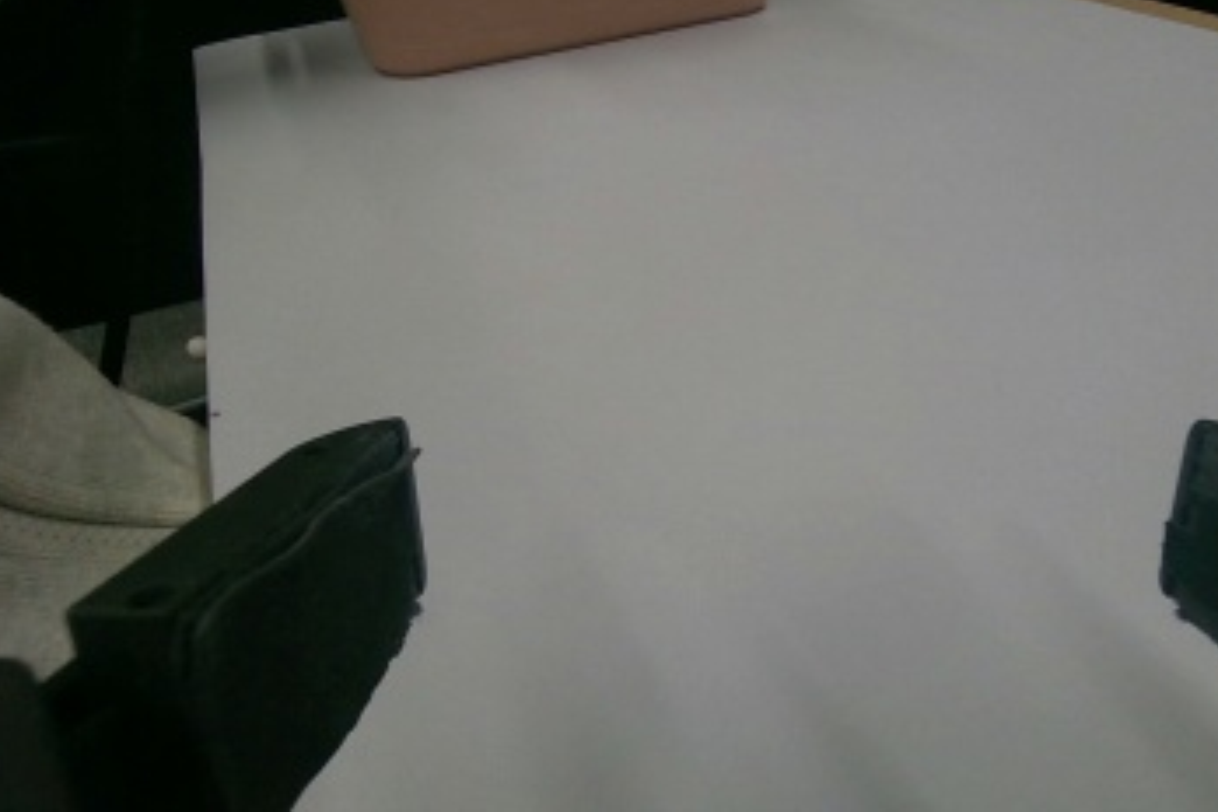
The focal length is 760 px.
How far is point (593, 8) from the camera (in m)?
0.422
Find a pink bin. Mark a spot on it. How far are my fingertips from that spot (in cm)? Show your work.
Where the fingertips would meet: at (783, 435), depth ≈ 11.2 cm
Pink bin: at (547, 12), depth ≈ 41.1 cm
Ahead = object depth − fingertip depth = 41.1 − 11.2 = 29.9 cm
Right of the fingertips ≈ -10.4 cm
Down from the fingertips ≈ -21.2 cm
Distance = √(ahead² + right² + down²) = √(29.9² + (-10.4)² + (-21.2)²) = 38.1 cm
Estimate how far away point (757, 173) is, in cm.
30.9
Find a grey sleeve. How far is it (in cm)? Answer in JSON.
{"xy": [61, 446], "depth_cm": 21.9}
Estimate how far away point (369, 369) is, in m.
0.217
